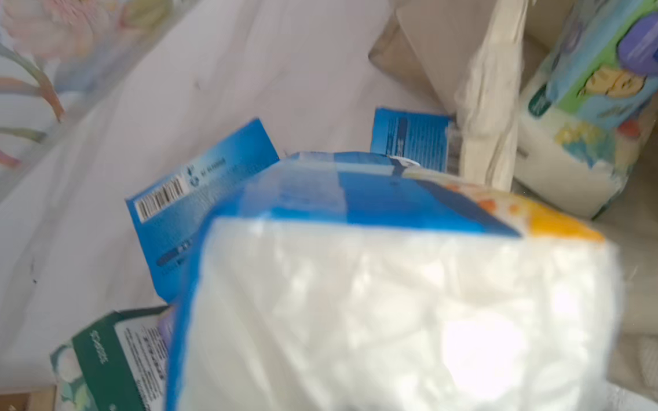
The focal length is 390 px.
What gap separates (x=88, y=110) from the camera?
46.0 cm

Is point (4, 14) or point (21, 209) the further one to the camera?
point (21, 209)

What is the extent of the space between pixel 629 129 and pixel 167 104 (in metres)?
0.429

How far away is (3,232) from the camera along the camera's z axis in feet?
1.448

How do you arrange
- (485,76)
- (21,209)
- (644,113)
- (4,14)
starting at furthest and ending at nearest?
(21,209), (4,14), (644,113), (485,76)

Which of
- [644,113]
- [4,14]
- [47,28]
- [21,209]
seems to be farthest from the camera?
[21,209]

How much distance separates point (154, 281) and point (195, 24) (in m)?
0.281

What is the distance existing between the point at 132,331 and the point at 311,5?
342 mm

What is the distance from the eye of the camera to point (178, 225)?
32.8cm

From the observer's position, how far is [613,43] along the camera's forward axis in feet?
0.700

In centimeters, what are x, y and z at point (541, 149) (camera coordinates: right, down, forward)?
(14.9, -3.7, 26.0)

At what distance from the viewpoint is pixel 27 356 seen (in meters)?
0.407

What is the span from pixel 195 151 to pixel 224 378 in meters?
0.388

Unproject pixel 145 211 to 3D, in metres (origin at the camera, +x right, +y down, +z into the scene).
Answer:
(-0.150, 0.003, 0.337)

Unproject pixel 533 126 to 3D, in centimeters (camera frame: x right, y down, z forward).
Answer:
(14.3, -5.2, 25.8)

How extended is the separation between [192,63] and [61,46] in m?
0.134

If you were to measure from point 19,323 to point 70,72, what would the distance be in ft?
0.825

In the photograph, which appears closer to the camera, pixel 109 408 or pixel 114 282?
pixel 109 408

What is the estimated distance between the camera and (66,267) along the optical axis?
419 millimetres

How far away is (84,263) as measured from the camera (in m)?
0.416

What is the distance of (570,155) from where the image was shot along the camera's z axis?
250 millimetres

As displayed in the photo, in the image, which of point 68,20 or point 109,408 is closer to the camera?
point 109,408

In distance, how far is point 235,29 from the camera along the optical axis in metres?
0.437
